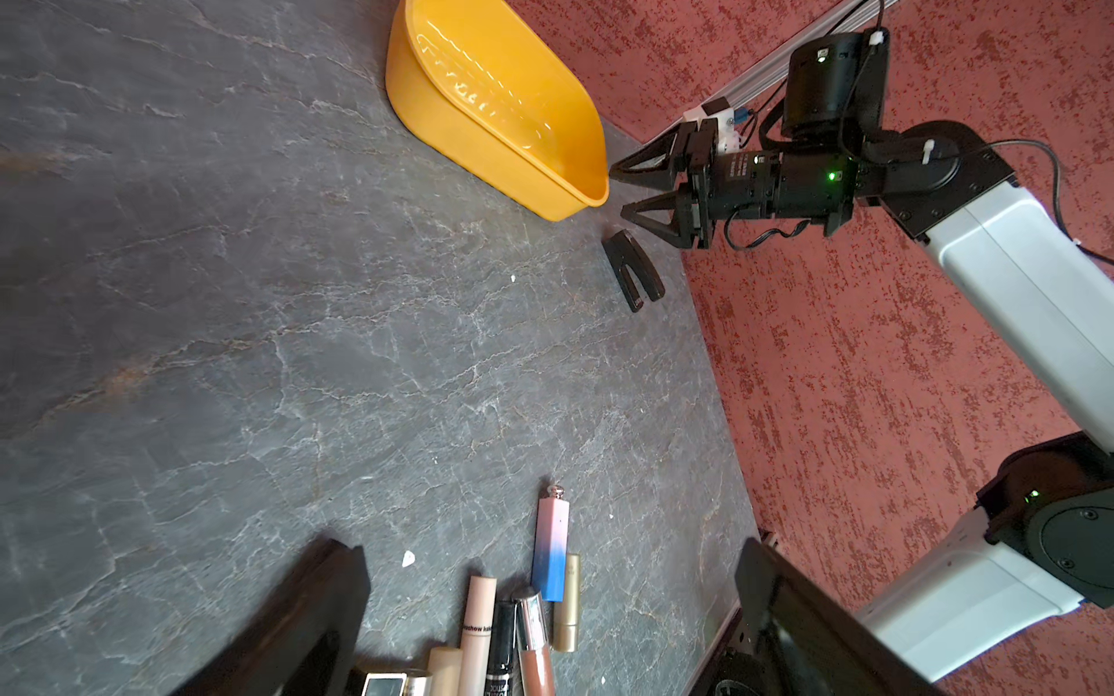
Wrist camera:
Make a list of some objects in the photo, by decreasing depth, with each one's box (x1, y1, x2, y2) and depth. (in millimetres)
1. yellow plastic basin: [386, 0, 609, 221], 419 mm
2. pink lip gloss tube: [531, 485, 569, 602], 310 mm
3. black mascara tube: [484, 601, 518, 696], 261 mm
4. beige concealer tube: [457, 576, 497, 696], 255 mm

